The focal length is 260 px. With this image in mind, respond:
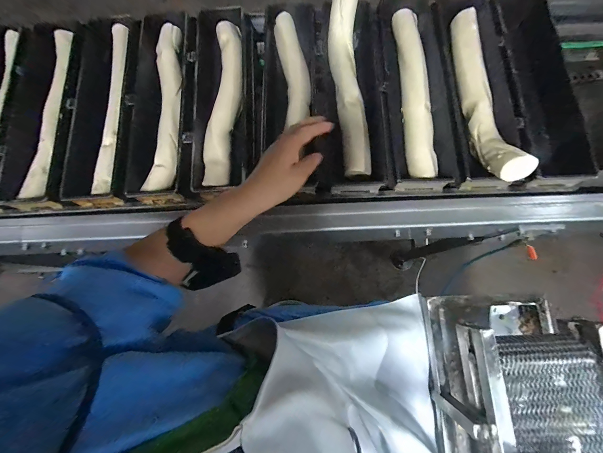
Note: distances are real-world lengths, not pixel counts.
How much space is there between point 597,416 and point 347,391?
0.41m

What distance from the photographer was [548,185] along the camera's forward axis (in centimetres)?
43.7

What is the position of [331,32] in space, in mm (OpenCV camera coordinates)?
(57, -371, 494)

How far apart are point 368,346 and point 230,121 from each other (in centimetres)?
53.4

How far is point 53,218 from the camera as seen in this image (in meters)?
0.47

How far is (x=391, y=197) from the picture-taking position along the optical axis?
0.45 meters

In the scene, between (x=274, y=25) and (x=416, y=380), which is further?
(x=416, y=380)

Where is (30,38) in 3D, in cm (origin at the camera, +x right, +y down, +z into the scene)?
(-48.5, -33.6, 46.2)

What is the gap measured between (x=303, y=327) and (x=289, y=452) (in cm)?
29.8

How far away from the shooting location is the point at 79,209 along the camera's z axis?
0.46m

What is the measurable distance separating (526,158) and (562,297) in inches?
36.23

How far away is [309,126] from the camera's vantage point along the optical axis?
353 mm

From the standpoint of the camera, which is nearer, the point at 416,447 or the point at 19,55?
the point at 19,55

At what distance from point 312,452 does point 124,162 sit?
1.647 feet

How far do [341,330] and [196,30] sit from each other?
2.198 ft

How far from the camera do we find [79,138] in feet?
1.50

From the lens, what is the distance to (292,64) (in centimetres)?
48.9

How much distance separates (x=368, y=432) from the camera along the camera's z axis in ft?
1.65

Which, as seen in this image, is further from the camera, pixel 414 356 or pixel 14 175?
pixel 414 356

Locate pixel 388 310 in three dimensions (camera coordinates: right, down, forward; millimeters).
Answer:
(212, 204, 628)

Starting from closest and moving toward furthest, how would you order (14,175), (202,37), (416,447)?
(14,175), (202,37), (416,447)

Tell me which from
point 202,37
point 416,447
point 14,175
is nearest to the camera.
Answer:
point 14,175

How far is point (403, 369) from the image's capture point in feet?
1.94
